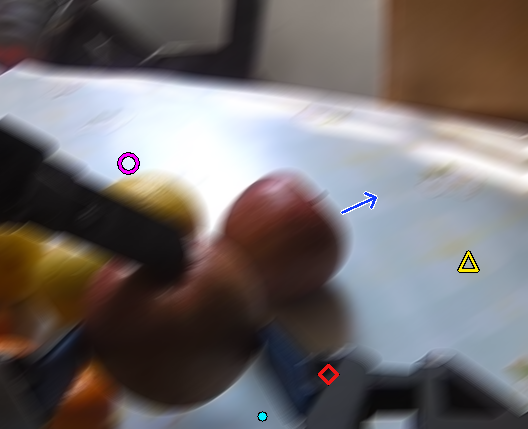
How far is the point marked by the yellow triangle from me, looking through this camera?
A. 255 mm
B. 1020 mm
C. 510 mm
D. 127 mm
A.
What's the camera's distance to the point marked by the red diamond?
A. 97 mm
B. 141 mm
A.
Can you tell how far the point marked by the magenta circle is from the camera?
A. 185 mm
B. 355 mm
B.
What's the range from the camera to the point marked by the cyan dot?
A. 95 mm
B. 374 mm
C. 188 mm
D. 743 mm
C.
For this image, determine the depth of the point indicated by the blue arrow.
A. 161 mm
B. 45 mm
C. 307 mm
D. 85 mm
C.
